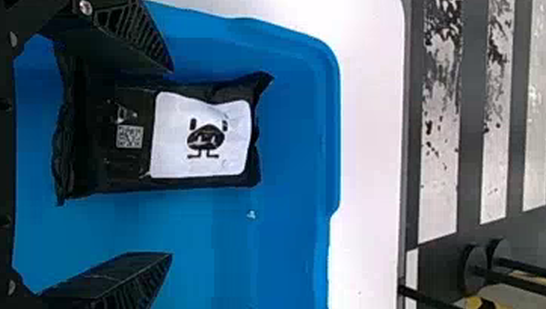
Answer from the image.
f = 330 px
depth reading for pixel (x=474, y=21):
196 cm
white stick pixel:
white stick not visible
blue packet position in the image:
not in view
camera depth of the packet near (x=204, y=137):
21 cm
